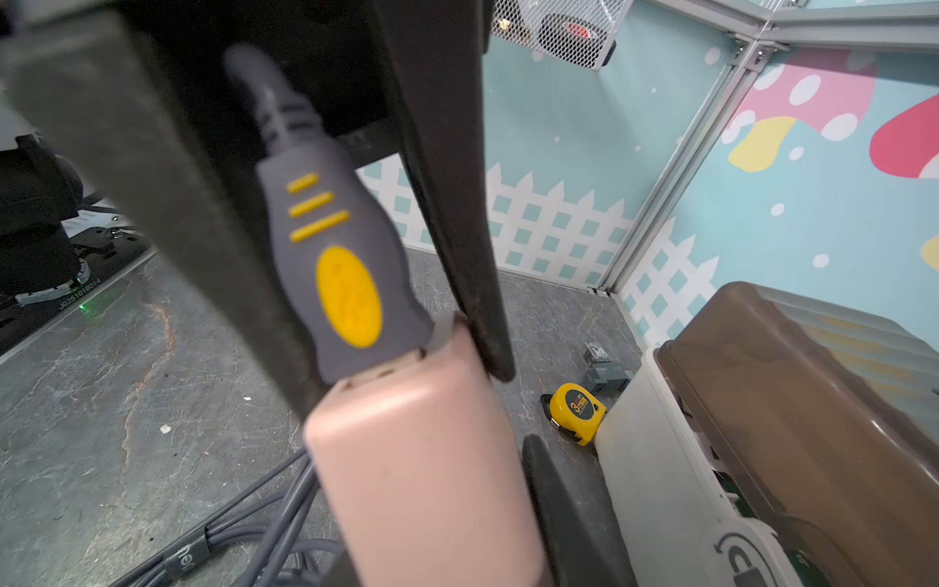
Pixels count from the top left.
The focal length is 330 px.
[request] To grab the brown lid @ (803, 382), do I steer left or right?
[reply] right
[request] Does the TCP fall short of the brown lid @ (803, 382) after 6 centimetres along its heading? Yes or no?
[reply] yes
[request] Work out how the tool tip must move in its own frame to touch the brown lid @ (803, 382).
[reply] right by 19.5 centimetres, down by 4.3 centimetres and forward by 8.4 centimetres
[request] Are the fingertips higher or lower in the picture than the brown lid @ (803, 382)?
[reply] lower
